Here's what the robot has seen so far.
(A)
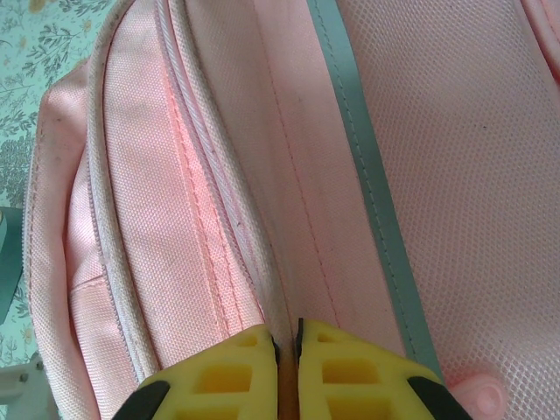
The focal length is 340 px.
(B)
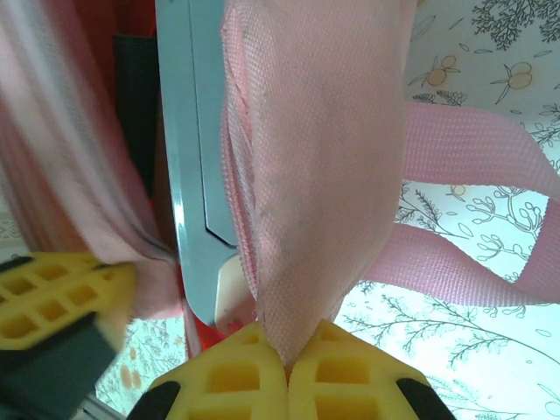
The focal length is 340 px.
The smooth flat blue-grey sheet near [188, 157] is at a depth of 13.0 cm.
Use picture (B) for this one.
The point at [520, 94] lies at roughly 19.5 cm from the camera.
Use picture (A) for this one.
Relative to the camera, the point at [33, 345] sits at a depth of 40.3 cm.
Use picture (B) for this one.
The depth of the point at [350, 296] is 27.3 cm.
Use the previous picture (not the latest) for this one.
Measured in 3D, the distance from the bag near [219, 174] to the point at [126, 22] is 7.7 cm.
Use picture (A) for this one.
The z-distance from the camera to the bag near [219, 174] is 8.9 cm.
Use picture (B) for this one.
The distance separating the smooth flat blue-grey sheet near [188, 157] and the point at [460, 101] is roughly 17.9 cm.
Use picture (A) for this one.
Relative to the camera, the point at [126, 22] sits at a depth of 12.1 cm.
